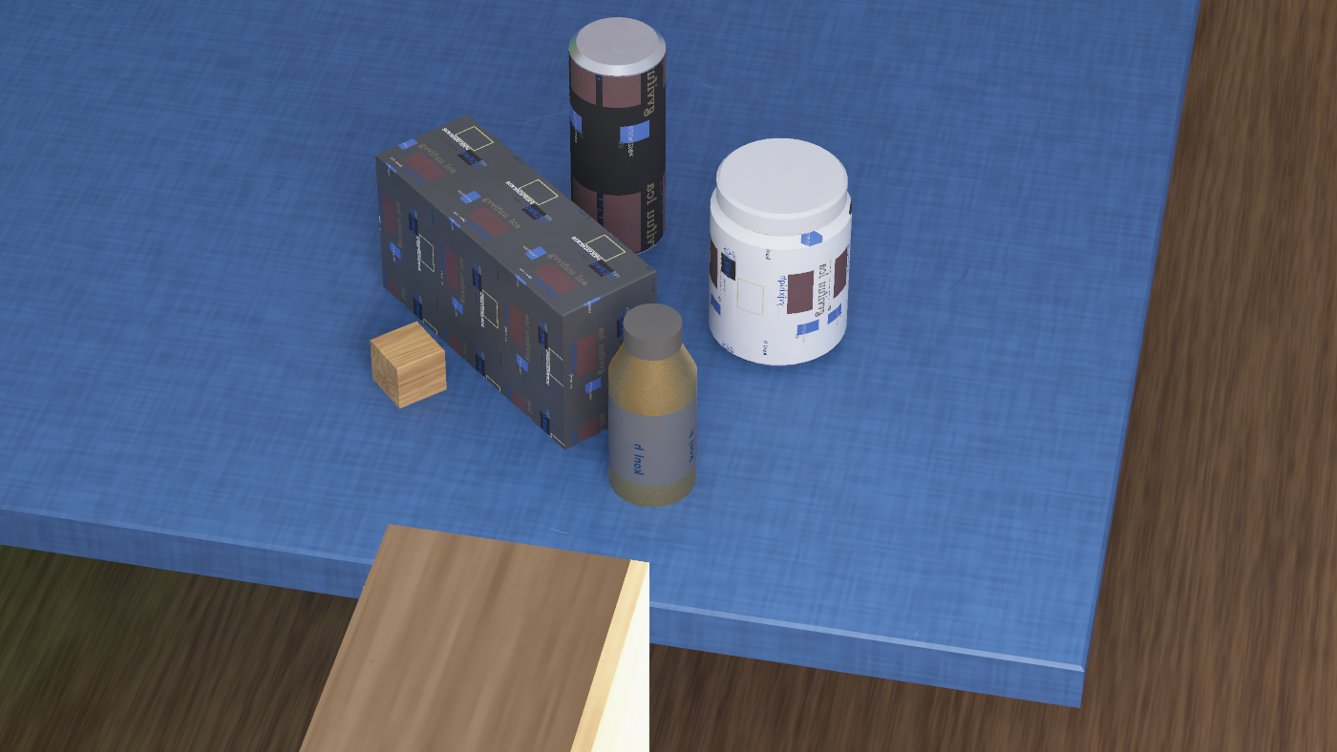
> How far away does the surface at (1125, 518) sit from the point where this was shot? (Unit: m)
Roughly 2.86 m.
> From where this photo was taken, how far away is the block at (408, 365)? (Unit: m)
Roughly 1.93 m.
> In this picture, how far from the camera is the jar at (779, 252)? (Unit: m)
Roughly 1.92 m.
